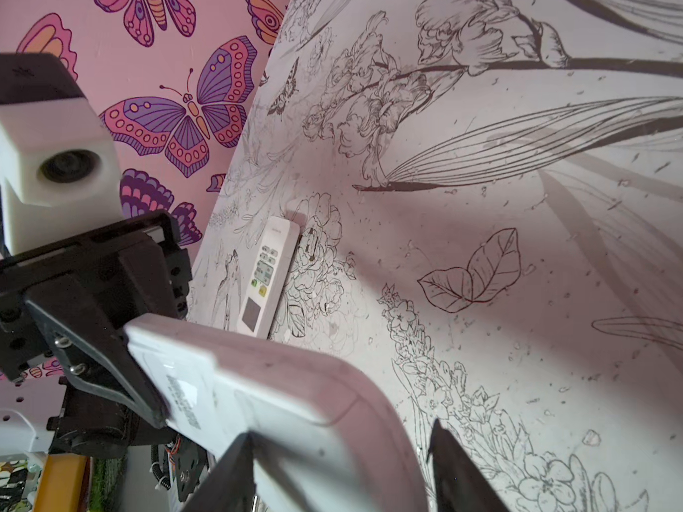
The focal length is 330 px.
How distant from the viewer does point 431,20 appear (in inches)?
10.72

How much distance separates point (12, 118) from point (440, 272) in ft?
0.672

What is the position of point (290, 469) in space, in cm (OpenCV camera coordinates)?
(-1.3, 5.0, 8.3)

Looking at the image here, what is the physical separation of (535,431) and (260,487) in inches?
4.77

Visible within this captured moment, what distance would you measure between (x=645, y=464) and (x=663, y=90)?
0.141m

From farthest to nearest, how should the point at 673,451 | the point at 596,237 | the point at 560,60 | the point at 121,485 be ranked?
the point at 121,485
the point at 560,60
the point at 596,237
the point at 673,451

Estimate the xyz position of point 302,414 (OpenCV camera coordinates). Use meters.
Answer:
(-0.008, 0.031, 0.070)

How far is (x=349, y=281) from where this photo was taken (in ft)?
0.901

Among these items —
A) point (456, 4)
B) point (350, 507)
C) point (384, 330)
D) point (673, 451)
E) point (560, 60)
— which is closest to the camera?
point (350, 507)

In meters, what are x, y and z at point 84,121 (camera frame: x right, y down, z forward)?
(-0.097, -0.048, 0.128)

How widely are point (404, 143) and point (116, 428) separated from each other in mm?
435

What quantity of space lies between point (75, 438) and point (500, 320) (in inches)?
17.65

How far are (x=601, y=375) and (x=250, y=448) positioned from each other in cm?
13.9

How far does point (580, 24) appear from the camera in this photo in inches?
7.00

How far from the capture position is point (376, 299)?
24.6 cm

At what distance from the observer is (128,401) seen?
0.159m

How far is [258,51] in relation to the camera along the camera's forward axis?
2.086 feet

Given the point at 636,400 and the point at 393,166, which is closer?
the point at 636,400

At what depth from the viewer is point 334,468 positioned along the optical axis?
0.070 metres

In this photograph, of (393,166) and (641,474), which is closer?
(641,474)

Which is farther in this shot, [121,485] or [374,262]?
[121,485]

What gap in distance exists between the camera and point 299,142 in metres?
0.410

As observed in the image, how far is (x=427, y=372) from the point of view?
0.199m
